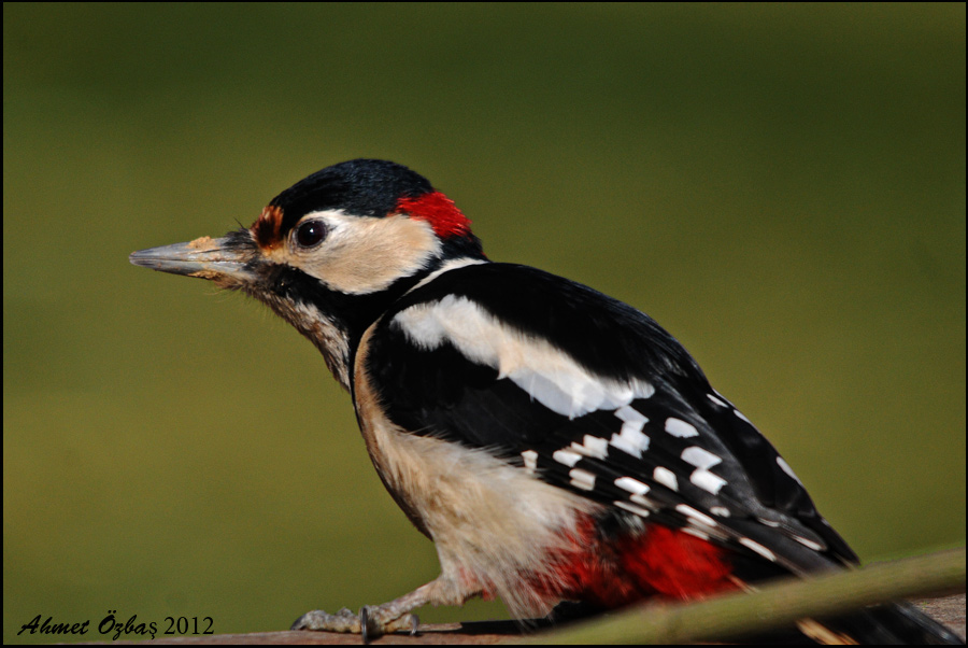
Q: In this image, is the woodpecker over 0.1 metres away from the camera? Yes or no?
A: Yes
Q: Estimate the distance from the camera to point (602, 536).
A: ~0.244 metres
Q: How far away from the viewer does point (742, 553) sit?
A: ~0.234 metres
Q: What is the distance between the camera and point (521, 356)?
A: ~0.258 metres
Q: What's the depth of point (651, 507) in this frame?
A: ~0.237 metres
Q: Work out how far the woodpecker at (524, 418) is from point (742, 553).
A: ~0.044 metres
